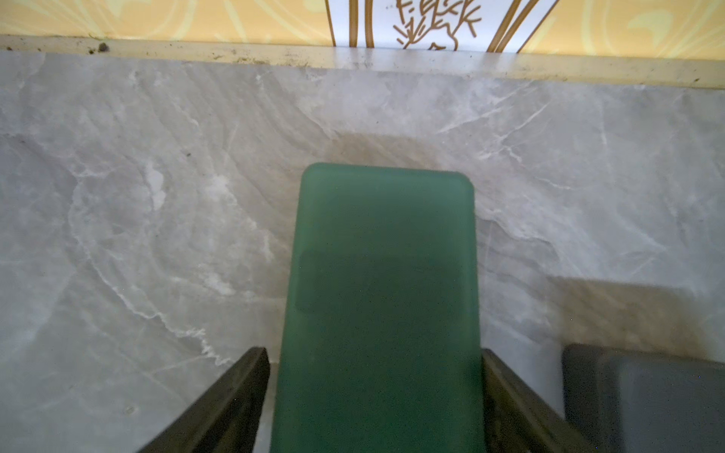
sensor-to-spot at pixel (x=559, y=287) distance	0.116 meters
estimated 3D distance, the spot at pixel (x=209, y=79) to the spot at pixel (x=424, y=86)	0.117 meters
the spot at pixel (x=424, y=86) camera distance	0.138 meters
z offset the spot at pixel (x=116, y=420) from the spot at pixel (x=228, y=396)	0.029 meters
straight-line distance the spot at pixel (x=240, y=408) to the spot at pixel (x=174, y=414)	0.048 meters
